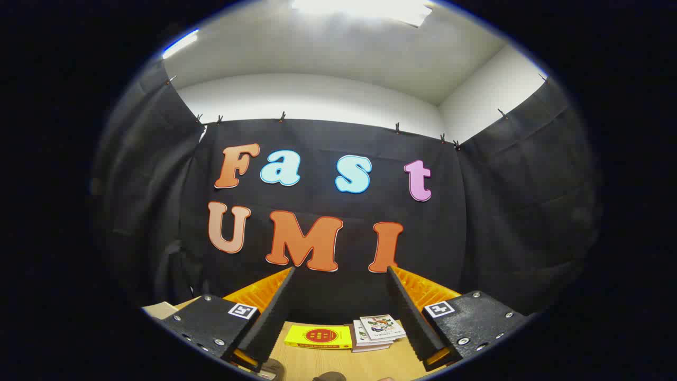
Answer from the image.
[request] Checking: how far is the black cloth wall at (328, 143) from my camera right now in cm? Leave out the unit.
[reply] 101.9
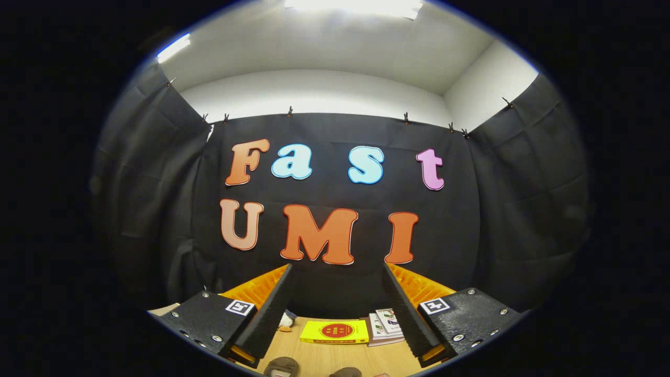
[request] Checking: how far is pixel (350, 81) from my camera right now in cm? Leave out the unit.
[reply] 206.7
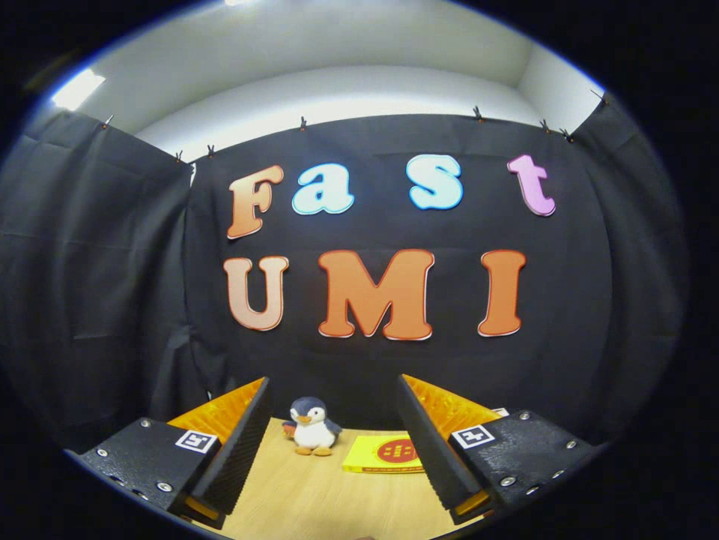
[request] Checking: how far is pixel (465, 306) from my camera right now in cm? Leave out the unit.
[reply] 70.9
